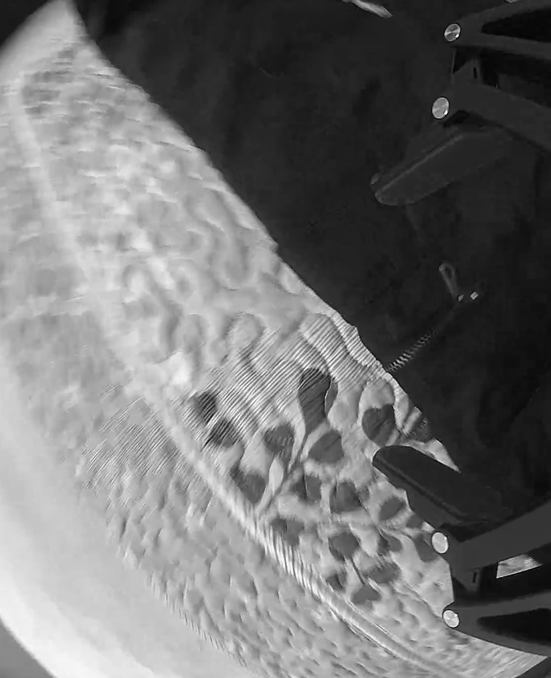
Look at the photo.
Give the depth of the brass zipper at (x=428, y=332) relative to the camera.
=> 14.3 cm.
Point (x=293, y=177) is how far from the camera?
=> Looks like 16.1 cm.
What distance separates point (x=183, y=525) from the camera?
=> Around 16.9 cm.
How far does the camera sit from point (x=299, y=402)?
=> I'd estimate 15.6 cm.
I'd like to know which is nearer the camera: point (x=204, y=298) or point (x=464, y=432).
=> Point (x=464, y=432) is the nearer one.
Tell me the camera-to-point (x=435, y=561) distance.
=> Estimated at 13.3 cm.
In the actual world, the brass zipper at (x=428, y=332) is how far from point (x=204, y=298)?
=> Somewhere around 12.1 cm.
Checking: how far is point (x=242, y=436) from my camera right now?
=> Depth: 16.2 cm.
